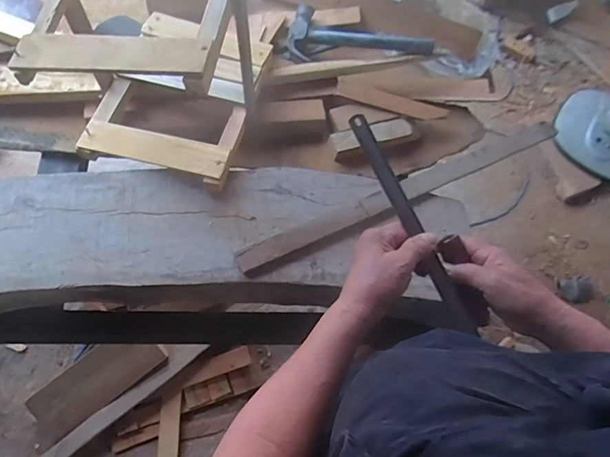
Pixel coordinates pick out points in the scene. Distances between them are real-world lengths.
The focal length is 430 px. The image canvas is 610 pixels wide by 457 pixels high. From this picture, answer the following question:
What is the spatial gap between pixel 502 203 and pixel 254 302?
1314 millimetres

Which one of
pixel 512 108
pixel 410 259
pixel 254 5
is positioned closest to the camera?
pixel 410 259

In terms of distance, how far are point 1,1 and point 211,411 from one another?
1.020 m

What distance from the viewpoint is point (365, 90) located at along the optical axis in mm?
713

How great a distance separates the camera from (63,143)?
64.2 cm

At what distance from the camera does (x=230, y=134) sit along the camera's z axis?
589 millimetres

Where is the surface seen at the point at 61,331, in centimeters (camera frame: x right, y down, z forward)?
(-34.6, 14.5, 58.0)

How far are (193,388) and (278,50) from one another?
86.5 centimetres

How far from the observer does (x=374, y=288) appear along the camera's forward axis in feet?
1.275

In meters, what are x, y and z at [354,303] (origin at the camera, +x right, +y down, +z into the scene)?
(0.043, 0.068, 0.388)

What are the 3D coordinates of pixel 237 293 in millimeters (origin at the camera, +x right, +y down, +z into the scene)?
(-87, 84, 542)

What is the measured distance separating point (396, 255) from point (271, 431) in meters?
0.194

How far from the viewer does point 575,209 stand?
5.564 ft

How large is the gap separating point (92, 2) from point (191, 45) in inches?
20.31

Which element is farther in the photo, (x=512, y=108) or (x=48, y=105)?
(x=512, y=108)

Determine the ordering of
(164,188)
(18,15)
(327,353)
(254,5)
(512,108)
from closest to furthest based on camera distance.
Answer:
(327,353) < (164,188) < (18,15) < (254,5) < (512,108)

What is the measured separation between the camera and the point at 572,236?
1.648 meters

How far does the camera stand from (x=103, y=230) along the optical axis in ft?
1.706

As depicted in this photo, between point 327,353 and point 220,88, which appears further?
point 220,88

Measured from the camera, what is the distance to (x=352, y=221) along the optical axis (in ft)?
1.869

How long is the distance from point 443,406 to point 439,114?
0.594 metres

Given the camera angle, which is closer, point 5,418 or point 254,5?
point 254,5

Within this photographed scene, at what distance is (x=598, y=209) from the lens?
1.737 m
